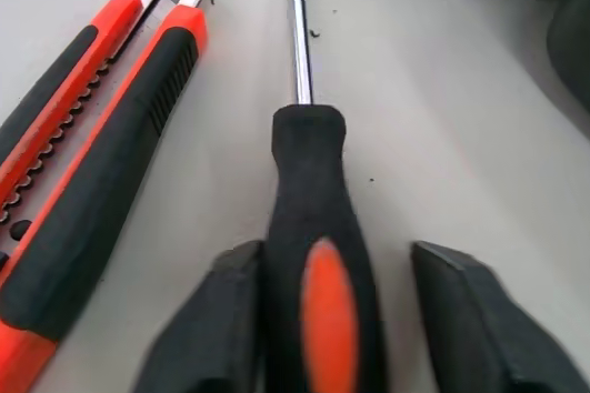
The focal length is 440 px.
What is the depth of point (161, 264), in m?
0.097
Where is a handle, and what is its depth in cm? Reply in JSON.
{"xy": [325, 365], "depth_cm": 7.5}
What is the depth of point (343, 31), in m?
0.133
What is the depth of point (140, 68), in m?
0.109
